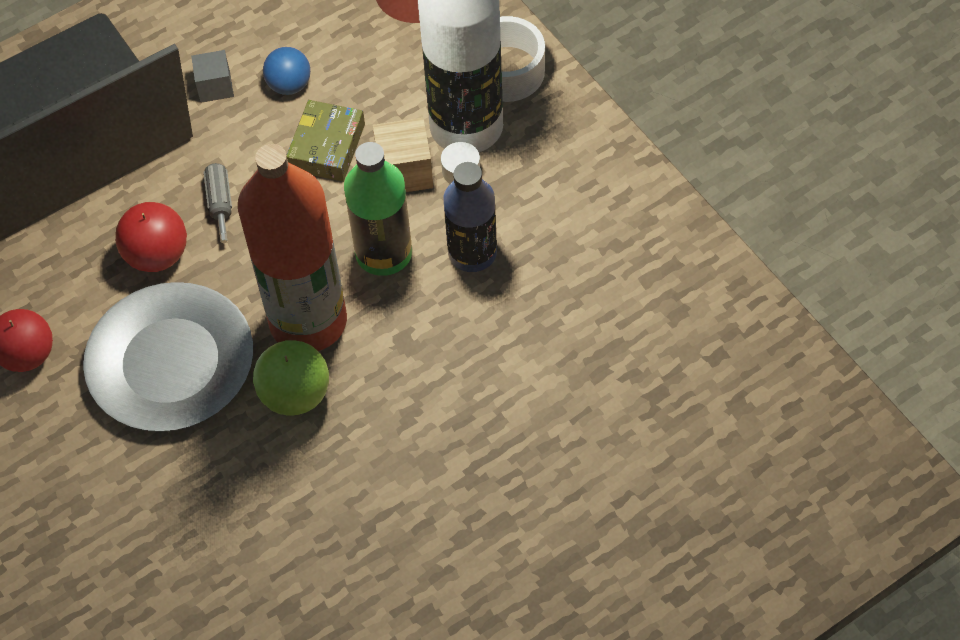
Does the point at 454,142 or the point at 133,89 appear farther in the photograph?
the point at 454,142

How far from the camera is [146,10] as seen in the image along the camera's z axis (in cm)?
218.8

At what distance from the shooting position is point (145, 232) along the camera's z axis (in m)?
1.94

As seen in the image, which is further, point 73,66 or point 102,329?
point 73,66

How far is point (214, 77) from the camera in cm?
208.0

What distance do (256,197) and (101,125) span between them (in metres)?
0.30

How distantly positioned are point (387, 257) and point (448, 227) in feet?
0.26

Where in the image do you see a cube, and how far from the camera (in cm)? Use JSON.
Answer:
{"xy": [212, 76], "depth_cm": 208.1}

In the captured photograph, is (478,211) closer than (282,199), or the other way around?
(282,199)

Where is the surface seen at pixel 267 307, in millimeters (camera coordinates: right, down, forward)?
(-228, -13, 1879)

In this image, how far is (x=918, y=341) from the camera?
2.76m

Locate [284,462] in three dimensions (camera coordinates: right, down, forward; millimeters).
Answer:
(-209, 152, 1867)

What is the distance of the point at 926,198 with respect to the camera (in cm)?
289.6

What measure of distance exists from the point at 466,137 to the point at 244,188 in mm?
370

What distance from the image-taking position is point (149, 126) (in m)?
1.99

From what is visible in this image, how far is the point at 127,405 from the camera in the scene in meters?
1.90

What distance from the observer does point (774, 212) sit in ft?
9.49

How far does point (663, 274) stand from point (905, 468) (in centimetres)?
34.3
